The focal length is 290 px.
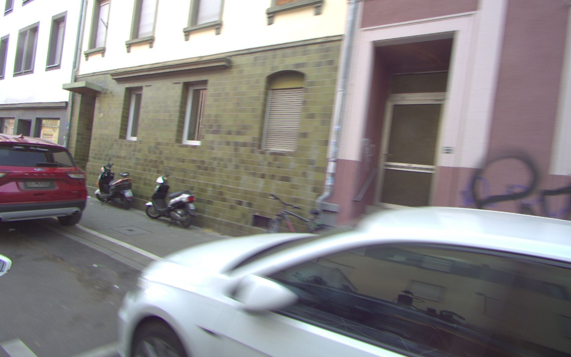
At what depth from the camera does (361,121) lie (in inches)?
206

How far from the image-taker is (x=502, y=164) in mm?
4106

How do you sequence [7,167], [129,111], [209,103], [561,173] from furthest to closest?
1. [129,111]
2. [209,103]
3. [7,167]
4. [561,173]

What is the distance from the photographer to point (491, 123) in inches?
165

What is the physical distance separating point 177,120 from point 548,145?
753 centimetres

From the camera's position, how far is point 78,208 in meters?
5.38

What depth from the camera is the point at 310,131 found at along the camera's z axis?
5706 mm

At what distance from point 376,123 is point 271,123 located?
2237mm

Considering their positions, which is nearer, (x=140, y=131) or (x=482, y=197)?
(x=482, y=197)

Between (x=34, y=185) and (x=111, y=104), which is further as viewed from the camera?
(x=111, y=104)

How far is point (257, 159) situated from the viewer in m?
6.34

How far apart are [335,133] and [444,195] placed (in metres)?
2.04

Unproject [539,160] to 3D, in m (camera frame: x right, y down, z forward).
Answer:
(3.37, -0.33, 3.91)

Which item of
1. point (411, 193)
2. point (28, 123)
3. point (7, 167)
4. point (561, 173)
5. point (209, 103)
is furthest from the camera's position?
point (28, 123)

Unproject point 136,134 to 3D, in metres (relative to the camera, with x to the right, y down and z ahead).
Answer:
(-4.96, -1.65, 9.68)

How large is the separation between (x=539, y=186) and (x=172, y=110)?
7805mm

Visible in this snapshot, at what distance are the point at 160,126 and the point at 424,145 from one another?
668 centimetres

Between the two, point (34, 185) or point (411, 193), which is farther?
point (411, 193)

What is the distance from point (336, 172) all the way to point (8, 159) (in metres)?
5.40

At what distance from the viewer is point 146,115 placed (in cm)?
844

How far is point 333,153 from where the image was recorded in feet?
17.6

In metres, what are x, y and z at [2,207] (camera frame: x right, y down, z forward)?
(-4.34, 0.31, 4.48)

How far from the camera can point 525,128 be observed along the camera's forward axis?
13.2ft
